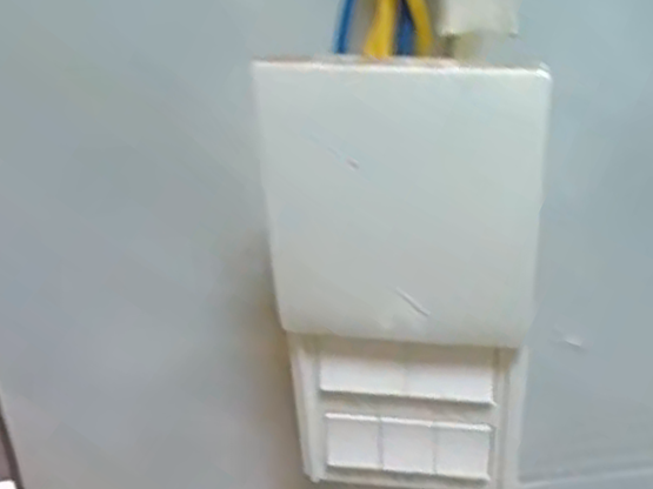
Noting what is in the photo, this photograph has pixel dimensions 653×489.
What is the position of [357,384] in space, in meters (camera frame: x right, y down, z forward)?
(0.011, 0.052, 0.301)

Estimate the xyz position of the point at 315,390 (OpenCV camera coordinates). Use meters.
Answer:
(-0.004, 0.056, 0.311)

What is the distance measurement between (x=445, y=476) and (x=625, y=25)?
18.6cm

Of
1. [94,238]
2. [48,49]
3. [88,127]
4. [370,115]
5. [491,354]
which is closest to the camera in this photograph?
[370,115]

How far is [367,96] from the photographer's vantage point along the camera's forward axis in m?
0.233

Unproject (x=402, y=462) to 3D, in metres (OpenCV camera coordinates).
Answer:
(0.030, 0.086, 0.320)

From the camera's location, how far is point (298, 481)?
1.358 ft

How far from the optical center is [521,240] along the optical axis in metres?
0.253

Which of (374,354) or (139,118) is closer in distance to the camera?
(374,354)

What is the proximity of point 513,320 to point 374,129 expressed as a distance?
8.0 cm

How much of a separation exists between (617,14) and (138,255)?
0.273 m

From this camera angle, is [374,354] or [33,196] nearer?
[374,354]

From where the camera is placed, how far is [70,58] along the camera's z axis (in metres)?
0.354

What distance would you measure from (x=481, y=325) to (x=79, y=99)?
0.689 feet

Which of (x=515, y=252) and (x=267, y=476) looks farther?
(x=267, y=476)

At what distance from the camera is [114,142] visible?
0.400 meters

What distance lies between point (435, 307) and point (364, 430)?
75 mm

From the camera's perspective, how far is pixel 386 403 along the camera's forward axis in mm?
306

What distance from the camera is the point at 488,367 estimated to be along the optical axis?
0.943 ft

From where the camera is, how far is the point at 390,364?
0.965ft

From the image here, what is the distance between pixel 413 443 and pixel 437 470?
0.047 feet

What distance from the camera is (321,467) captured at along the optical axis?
33.0cm

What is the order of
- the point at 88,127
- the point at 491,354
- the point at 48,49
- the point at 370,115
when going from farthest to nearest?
the point at 88,127
the point at 48,49
the point at 491,354
the point at 370,115
